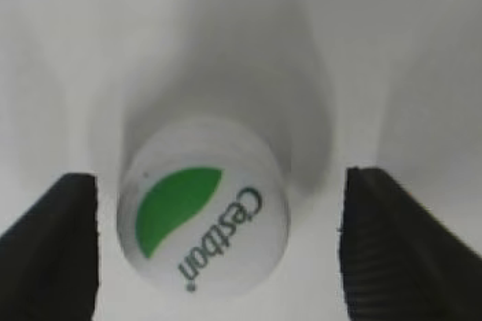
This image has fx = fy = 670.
How far do I need to slide sideways to line up with the cap @ x=202, y=225?
=> 0.4 cm to the left
